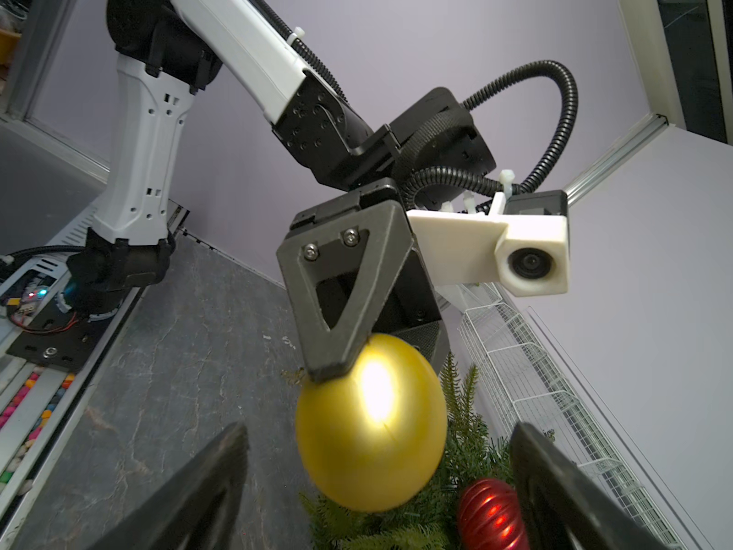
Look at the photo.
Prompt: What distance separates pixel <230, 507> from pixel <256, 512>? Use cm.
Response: 46.3 centimeters

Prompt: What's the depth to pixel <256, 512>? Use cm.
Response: 45.5 centimeters

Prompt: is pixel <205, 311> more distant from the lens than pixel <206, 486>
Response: Yep

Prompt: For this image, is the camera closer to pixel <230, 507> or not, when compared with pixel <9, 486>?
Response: Yep

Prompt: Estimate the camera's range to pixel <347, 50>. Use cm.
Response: 58.0 centimeters

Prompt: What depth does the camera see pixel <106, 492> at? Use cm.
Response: 36.3 centimeters

